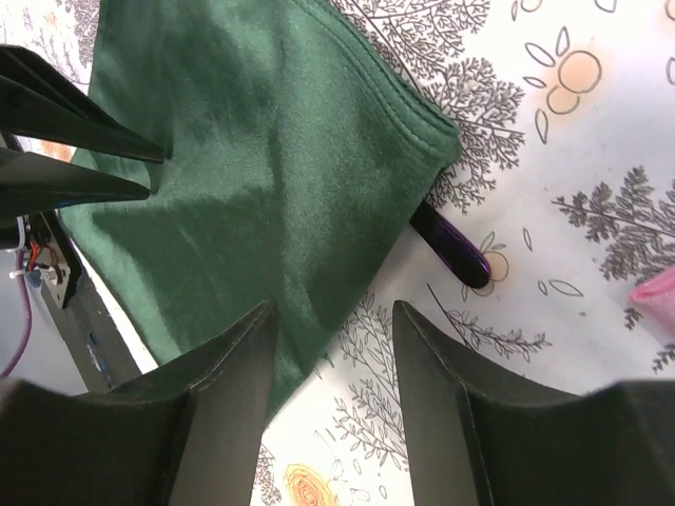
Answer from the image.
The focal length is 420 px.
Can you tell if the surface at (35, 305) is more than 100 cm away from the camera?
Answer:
no
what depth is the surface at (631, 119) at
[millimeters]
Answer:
105 mm
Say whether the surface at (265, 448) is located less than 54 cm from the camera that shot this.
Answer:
yes
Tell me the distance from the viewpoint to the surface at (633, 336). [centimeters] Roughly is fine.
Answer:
11 cm
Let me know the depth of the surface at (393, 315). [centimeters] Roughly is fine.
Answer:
15 cm
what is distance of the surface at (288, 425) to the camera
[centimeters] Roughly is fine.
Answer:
22 cm
